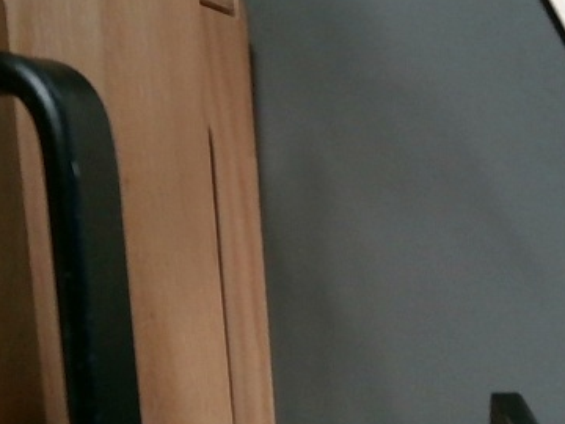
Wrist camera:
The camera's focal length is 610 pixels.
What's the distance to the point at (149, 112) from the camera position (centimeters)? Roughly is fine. 21 centimeters
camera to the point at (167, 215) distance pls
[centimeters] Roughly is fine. 21 centimeters
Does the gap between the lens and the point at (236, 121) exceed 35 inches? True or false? False
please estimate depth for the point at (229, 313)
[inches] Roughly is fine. 13 inches
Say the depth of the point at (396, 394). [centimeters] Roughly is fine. 38 centimeters
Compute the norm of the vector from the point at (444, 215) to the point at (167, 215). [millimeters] 195 millimeters
